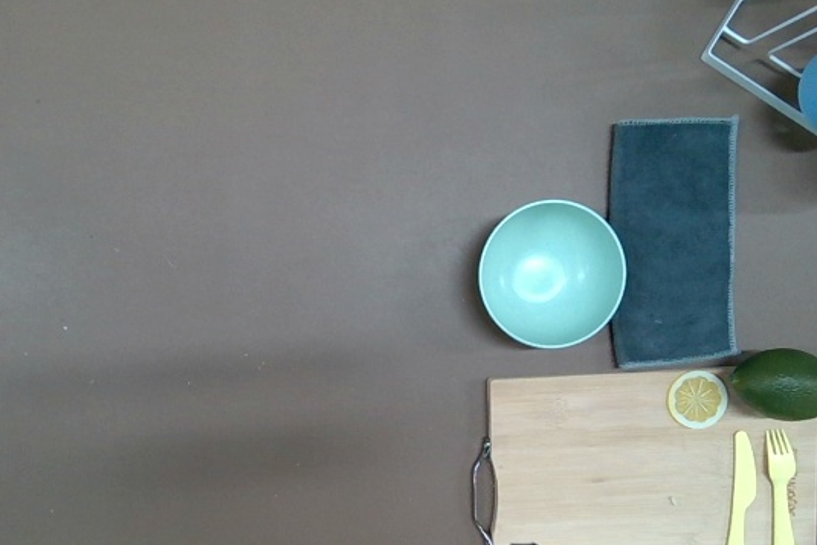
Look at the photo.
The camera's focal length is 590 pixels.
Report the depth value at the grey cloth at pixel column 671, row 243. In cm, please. It's roughly 57.6 centimetres from the lens.
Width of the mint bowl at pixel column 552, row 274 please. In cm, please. 13.3 centimetres
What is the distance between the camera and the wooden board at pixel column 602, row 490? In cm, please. About 58.9 centimetres.
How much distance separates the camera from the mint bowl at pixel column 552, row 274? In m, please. 0.571 metres or so.
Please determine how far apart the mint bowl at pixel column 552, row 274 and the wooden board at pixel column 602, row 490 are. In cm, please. About 22.3 centimetres apart.
